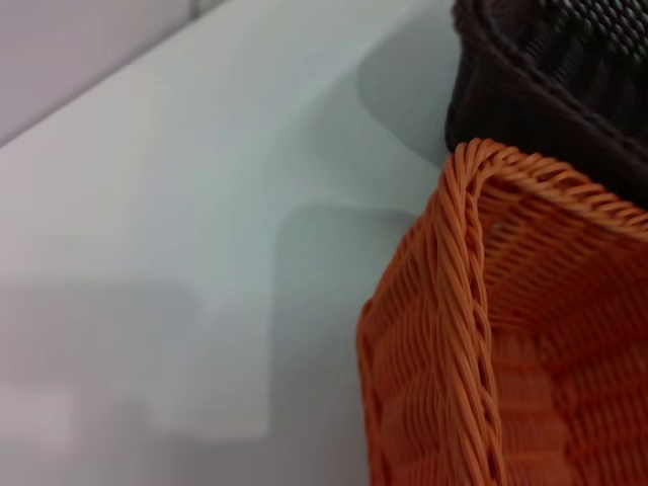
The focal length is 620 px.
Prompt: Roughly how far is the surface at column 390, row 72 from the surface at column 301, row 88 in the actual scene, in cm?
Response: 9.8 centimetres.

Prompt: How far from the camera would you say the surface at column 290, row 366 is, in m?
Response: 0.361 metres.

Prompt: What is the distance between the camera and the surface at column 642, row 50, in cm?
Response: 59.4 centimetres.

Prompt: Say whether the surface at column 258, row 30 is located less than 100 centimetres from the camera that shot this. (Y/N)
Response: Y.

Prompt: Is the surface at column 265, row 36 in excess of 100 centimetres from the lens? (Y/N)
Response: N.

